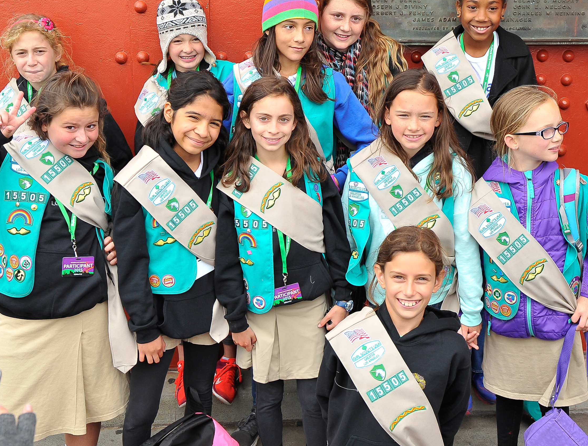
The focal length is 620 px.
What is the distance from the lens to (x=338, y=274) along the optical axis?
2.68 meters

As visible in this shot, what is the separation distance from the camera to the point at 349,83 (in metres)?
3.09

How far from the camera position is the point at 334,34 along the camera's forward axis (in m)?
3.04

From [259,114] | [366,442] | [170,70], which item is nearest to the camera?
[366,442]

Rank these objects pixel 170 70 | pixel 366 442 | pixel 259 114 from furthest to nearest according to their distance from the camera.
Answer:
1. pixel 170 70
2. pixel 259 114
3. pixel 366 442

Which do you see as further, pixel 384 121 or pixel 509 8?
pixel 509 8

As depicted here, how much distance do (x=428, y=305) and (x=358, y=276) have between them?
0.35 m

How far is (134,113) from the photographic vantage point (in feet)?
10.9

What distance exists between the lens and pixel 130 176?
8.13ft

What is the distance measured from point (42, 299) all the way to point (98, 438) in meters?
0.95

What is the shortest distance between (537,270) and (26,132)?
2.16m

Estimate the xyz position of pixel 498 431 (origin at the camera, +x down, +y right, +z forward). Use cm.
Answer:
(94, 92, 281)

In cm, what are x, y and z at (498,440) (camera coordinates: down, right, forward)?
(101, 95, 290)

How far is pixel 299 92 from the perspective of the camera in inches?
115

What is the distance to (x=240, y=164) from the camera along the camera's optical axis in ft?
8.49

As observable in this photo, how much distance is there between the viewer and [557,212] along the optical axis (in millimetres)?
2569

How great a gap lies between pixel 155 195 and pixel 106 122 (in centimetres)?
61

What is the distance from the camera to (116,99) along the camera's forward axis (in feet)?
10.8

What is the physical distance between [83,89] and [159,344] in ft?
3.51

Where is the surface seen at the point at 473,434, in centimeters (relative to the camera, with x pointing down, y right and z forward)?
(111, 94, 328)

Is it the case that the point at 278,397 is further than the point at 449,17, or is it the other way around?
the point at 449,17

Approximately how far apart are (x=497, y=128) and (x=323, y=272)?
0.96 meters

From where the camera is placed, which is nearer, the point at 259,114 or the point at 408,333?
the point at 408,333
